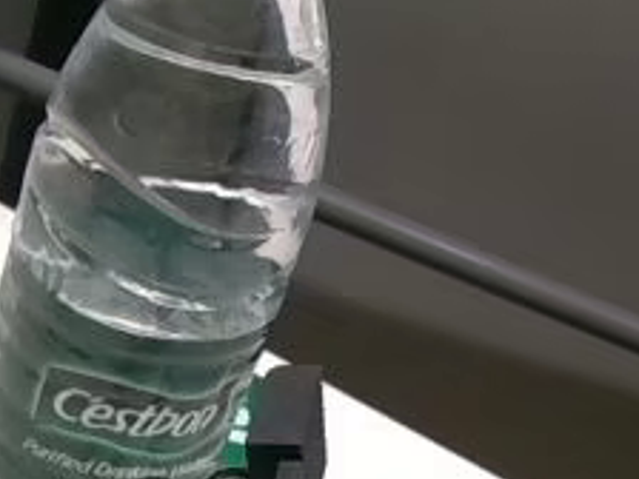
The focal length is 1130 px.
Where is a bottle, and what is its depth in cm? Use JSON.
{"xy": [149, 340], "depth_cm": 23.0}
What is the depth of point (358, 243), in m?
0.929
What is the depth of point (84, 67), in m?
0.221
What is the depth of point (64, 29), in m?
0.911
